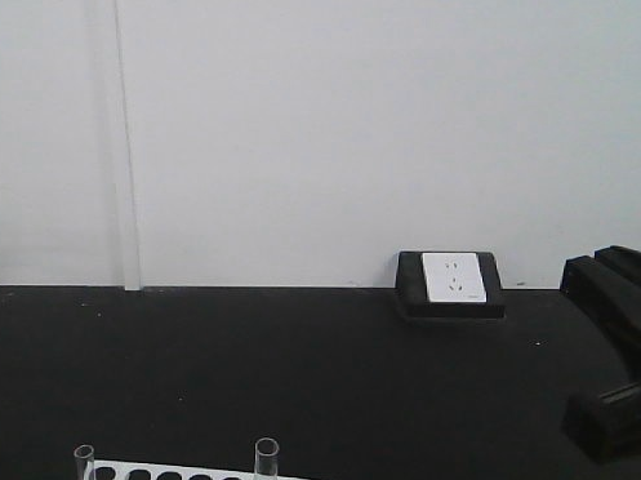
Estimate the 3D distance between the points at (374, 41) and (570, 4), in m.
0.27
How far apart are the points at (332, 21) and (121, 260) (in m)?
0.49
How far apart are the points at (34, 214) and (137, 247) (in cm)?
17.1
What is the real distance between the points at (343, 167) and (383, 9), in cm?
22.8
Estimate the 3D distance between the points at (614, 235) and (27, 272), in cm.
95.1
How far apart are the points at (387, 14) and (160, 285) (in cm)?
54.0
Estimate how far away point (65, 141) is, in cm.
95.5
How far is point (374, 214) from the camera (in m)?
0.99
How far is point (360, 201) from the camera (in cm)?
98.6
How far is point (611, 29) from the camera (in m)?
0.87
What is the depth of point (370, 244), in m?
1.02
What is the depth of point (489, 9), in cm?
87.2
